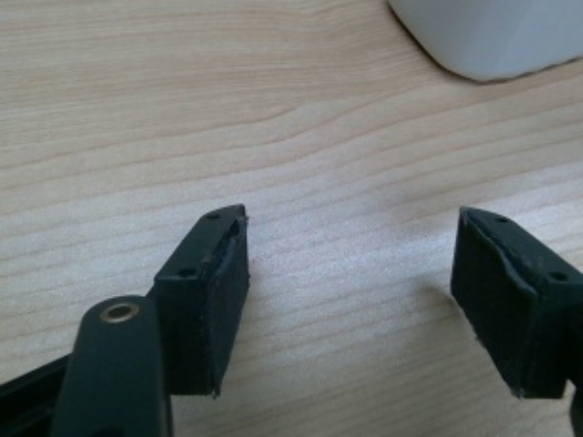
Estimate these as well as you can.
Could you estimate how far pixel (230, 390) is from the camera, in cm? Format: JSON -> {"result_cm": 9.7}
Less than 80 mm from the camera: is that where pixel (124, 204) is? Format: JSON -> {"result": false}
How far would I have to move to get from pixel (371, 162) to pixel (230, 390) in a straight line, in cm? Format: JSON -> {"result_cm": 7.7}
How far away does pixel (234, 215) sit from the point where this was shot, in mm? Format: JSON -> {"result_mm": 91}
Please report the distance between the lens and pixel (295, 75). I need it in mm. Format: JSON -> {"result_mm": 148}
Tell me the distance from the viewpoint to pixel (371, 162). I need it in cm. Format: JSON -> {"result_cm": 12.9}
